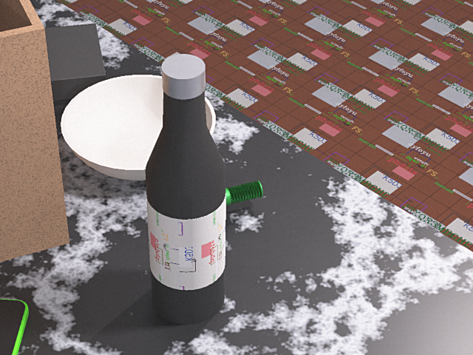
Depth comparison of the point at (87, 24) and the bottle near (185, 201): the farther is the point at (87, 24).
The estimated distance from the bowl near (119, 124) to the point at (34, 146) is 0.201 m.
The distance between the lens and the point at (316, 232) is 0.979 m.
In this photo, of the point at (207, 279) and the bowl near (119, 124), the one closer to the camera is the point at (207, 279).
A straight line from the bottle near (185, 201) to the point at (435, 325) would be 0.239 m long.
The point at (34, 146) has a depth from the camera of 0.885 m.
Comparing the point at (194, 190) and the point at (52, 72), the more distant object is the point at (52, 72).
